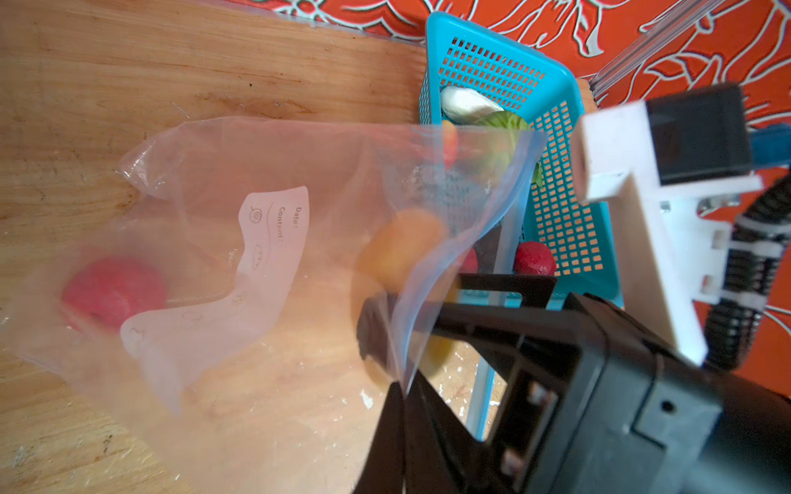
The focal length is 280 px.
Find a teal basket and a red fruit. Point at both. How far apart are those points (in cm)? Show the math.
Teal basket: at (476, 59), depth ≈ 40.8 cm
Red fruit: at (116, 289), depth ≈ 24.6 cm
Difference across the image ≈ 46.4 cm
Depth difference = 40.8 − 24.6 = 16.2 cm
Total distance = √(difference across the image² + depth difference²) = √(46.4² + 16.2²) = 49.1 cm
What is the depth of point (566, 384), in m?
0.071
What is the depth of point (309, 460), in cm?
27.0
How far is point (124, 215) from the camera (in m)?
0.267
